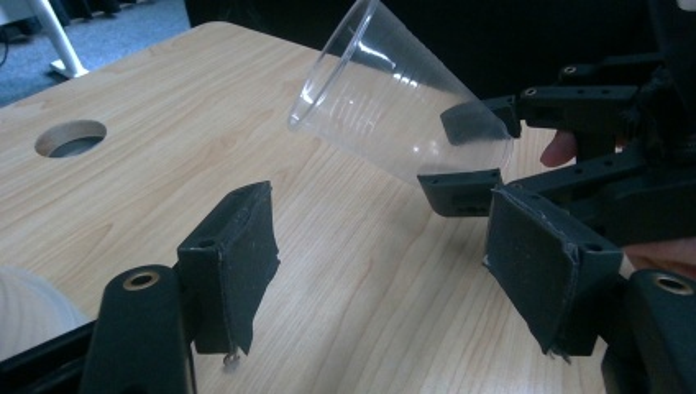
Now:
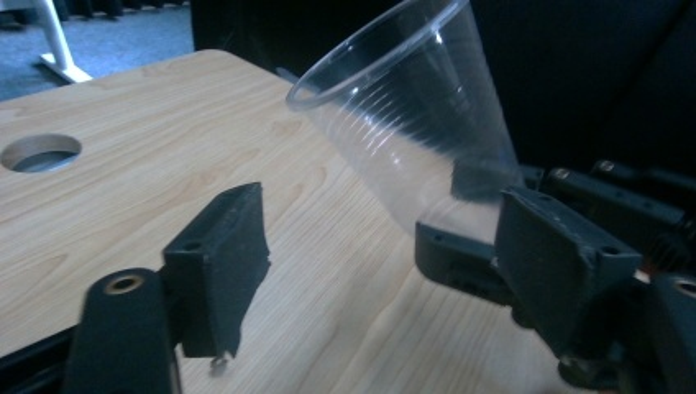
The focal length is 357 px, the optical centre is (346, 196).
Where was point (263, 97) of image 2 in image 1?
[269, 60]
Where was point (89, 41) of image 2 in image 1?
[93, 43]
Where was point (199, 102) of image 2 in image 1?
[208, 73]
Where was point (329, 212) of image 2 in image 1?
[349, 159]
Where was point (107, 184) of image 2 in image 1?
[136, 159]
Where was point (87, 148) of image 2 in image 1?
[112, 129]
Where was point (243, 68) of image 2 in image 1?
[246, 35]
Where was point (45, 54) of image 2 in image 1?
[54, 62]
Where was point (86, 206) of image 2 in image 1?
[120, 180]
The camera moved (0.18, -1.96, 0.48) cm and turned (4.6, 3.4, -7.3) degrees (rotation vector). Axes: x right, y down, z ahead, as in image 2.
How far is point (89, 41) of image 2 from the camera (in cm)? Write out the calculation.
Same point in image 1: (93, 43)
Lens distortion: small
Without the rotation = (93, 43) rotated by (-4.6, -3.4, 7.3) degrees = (90, 38)
Parallax in y = 38 - 41 = -3 px, too small to triangulate
Depth ≈ 158.4 cm
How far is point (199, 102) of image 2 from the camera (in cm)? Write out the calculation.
Same point in image 1: (208, 73)
Lens distortion: small
Without the rotation = (208, 73) rotated by (-4.6, -3.4, 7.3) degrees = (202, 84)
Parallax in y = 84 - 102 = -18 px
Pixels from centre = 84 - 196 = -112 px
Depth = (focal length × move down - pixels from centre × move ahead) / parallax = (357 × (-1.96) - (-112) × 0.48) / (-18) = (-699.72 - (-53.76)) / (-18) = -645.96 / (-18) = 35.9 cm
